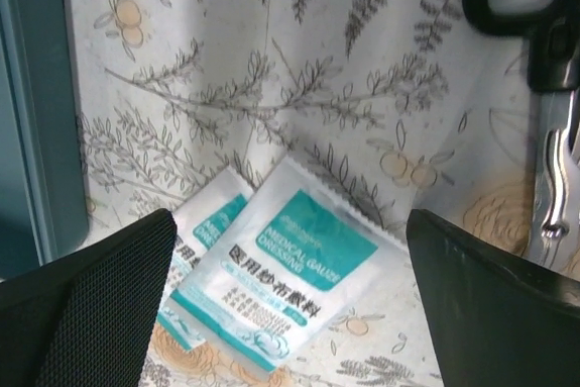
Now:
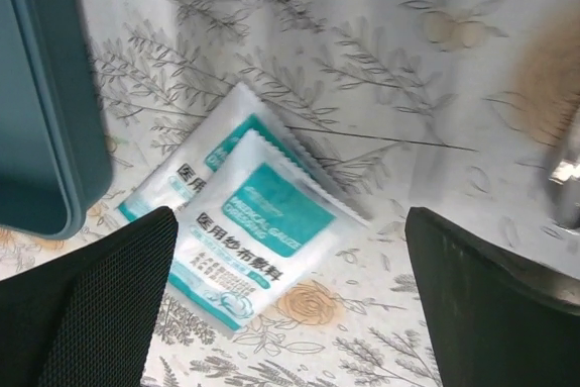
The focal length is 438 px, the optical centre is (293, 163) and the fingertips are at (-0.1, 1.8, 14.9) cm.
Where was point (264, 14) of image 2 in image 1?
[243, 125]
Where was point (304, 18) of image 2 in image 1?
[278, 136]
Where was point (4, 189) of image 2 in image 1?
out of view
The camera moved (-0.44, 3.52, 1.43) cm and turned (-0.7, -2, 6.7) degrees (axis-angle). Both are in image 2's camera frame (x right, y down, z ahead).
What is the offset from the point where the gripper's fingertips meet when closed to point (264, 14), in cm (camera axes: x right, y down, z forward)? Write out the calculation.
Match in image 1: (243, 125)
Lens distortion: small
Without the rotation = (243, 125) rotated by (0.7, 2, -6.7) degrees = (254, 125)
Parallax in y = 125 − 14 = 111 px
Pixels from centre = 125 − 163 = -38 px
Depth = (focal length × move down − pixels from centre × move ahead) / parallax = (438 × 3.52 − (-38) × 1.43) / 111 = (1541.76 − (-54.34)) / 111 = 1596.1 / 111 = 14.4 cm
Right of the camera = (x − centre x) × depth / focal length = (264 − 293) × 14.4 / 438 = -1.0 cm
Down from the camera = (y − centre y) × depth / focal length = (14 − 163) × 14.4 / 438 = -4.9 cm
From the fingertips = (right, down, depth) − fingertips = (-1.0, -4.9, 14.4) − (-0.1, 1.8, 14.9) = (-0.9, -6.7, -0.5) cm
Would the fingertips close on that exact spot? no
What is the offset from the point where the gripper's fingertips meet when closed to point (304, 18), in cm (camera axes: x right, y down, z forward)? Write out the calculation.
Match in image 1: (278, 136)
Lens distortion: small
Without the rotation = (278, 136) rotated by (0.7, 2, -6.7) degrees = (290, 132)
Parallax in y = 132 − 18 = 114 px
Pixels from centre = 132 − 163 = -31 px
Depth = (focal length × move down − pixels from centre × move ahead) / parallax = (438 × 3.52 − (-31) × 1.43) / 114 = (1541.76 − (-44.33)) / 114 = 1586.09 / 114 = 13.9 cm
Right of the camera = (x − centre x) × depth / focal length = (304 − 293) × 13.9 / 438 = 0.3 cm
Down from the camera = (y − centre y) × depth / focal length = (18 − 163) × 13.9 / 438 = -4.6 cm
From the fingertips = (right, down, depth) − fingertips = (0.3, -4.6, 13.9) − (-0.1, 1.8, 14.9) = (0.4, -6.4, -1.0) cm
Would the fingertips close on that exact spot? no
